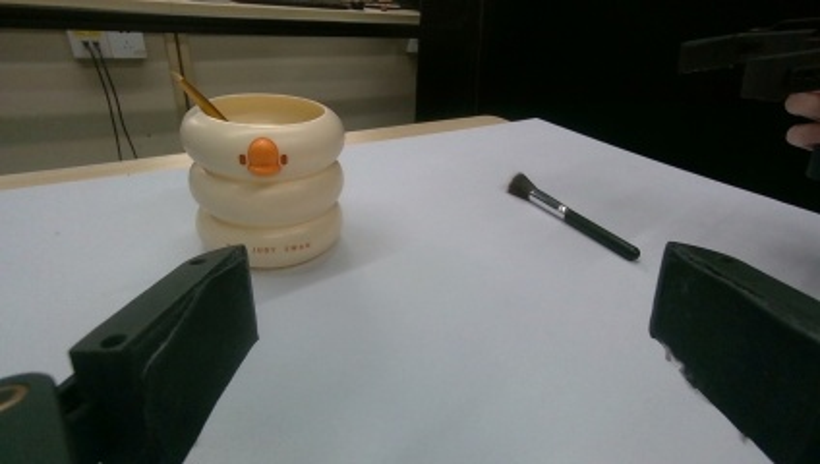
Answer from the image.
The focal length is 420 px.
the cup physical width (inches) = 4
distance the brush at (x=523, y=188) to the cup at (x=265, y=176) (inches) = 11
